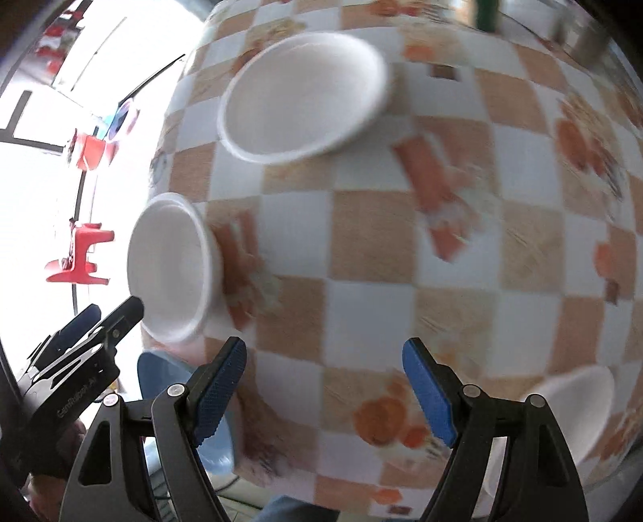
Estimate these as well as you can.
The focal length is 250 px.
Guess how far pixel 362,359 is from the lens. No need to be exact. around 0.15 meters
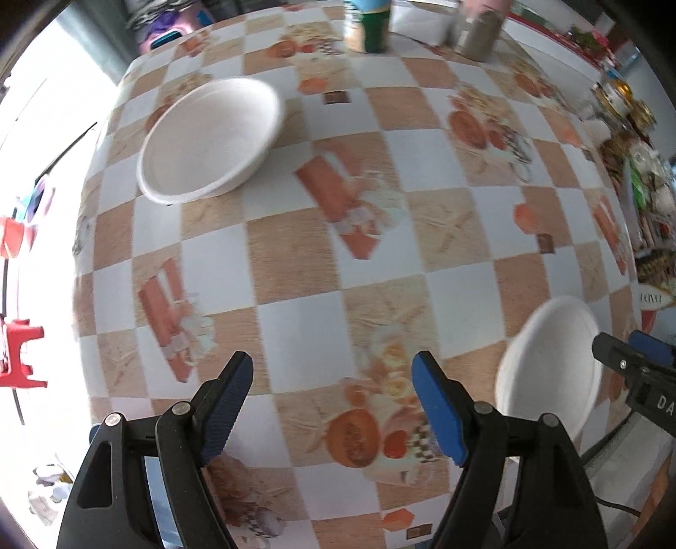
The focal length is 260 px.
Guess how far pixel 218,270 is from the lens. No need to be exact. around 0.18 meters
